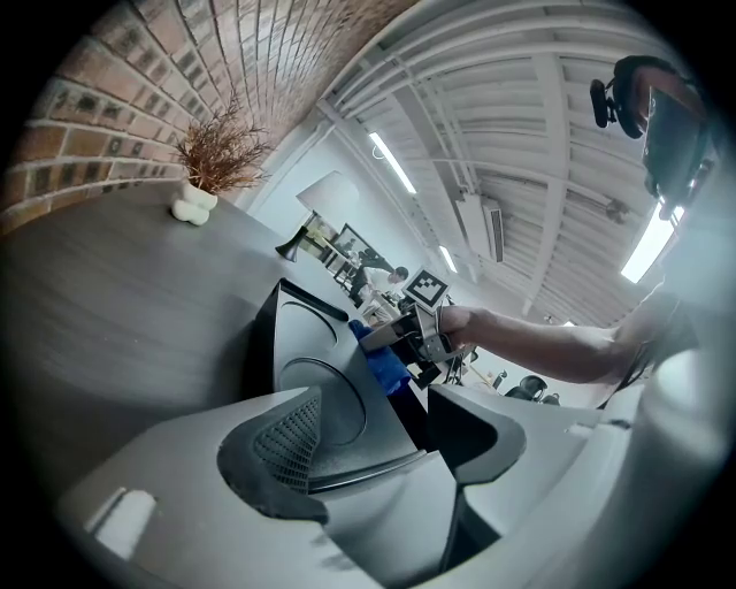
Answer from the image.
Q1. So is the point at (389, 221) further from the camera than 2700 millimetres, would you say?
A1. Yes.

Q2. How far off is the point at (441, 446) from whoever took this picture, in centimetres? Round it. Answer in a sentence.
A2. Seen from the camera, the point at (441, 446) lies at a depth of 8 centimetres.

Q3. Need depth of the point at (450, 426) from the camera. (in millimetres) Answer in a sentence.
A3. In camera coordinates, the point at (450, 426) has a depth of 78 millimetres.

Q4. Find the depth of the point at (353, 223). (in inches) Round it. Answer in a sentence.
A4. Seen from the camera, the point at (353, 223) lies at a depth of 150 inches.

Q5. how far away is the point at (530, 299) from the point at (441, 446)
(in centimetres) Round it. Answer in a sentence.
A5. Taking depth into account, the point at (441, 446) and the point at (530, 299) are 464 centimetres apart.

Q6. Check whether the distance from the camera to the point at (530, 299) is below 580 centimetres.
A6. Yes.

